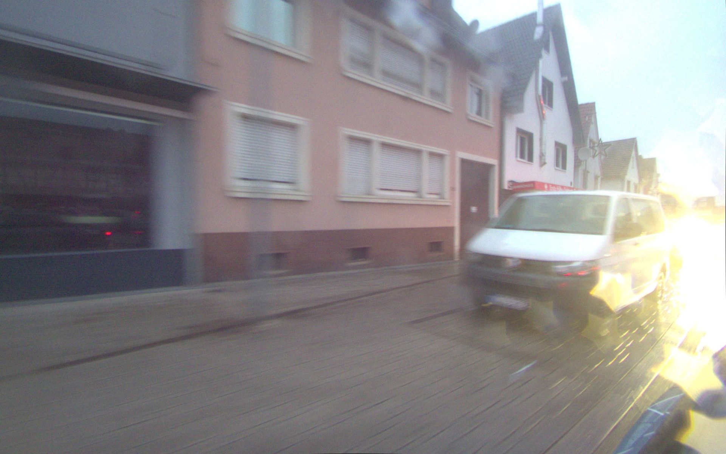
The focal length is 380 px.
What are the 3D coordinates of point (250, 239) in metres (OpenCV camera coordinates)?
(-2.19, 0.33, 7.64)

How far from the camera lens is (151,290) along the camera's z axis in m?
6.16

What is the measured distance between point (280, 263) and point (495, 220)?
15.2ft

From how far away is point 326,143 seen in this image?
893 centimetres

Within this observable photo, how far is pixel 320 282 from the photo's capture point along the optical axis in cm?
781

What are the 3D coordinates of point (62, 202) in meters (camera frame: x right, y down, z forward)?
(-4.39, -0.29, 5.58)

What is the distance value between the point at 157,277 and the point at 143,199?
1289 mm

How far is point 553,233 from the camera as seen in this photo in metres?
5.03

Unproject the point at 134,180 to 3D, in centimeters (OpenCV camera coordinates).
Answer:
(-533, -96, 893)

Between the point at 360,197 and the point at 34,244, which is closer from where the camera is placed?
the point at 34,244

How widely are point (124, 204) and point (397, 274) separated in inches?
240

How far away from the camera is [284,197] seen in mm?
8171

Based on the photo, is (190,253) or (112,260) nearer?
(112,260)

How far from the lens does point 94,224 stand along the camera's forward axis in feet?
19.3

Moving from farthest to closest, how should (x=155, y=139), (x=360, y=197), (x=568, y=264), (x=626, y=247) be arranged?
(x=360, y=197) > (x=155, y=139) > (x=626, y=247) > (x=568, y=264)

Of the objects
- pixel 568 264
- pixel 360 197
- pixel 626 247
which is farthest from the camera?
pixel 360 197

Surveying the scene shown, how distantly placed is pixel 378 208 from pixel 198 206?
15.7 ft

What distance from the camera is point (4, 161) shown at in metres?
8.70

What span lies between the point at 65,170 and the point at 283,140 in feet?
19.2

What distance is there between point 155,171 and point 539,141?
1604 cm

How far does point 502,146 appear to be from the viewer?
48.8 ft

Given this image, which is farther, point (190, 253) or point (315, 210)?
point (315, 210)

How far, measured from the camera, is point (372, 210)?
10.1 metres
